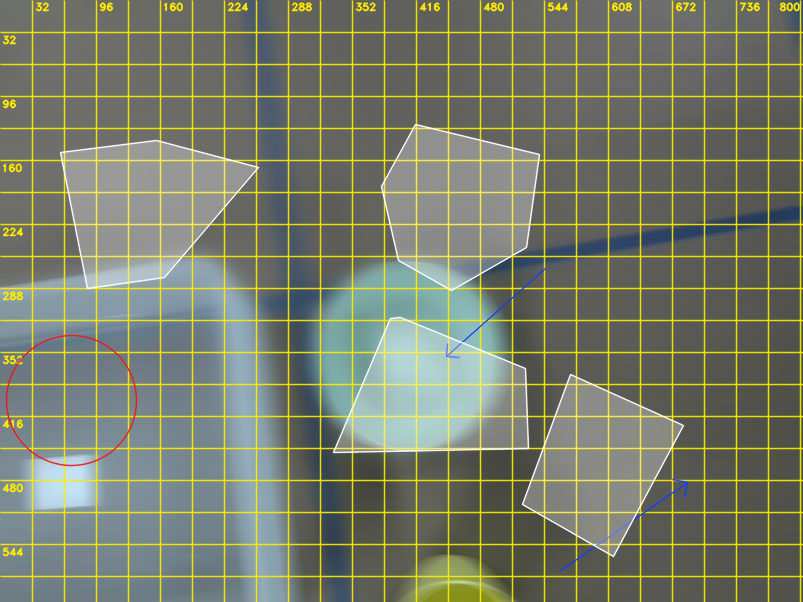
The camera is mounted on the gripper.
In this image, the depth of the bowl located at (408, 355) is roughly 40.9 cm.
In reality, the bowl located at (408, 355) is 12.0 cm wide.
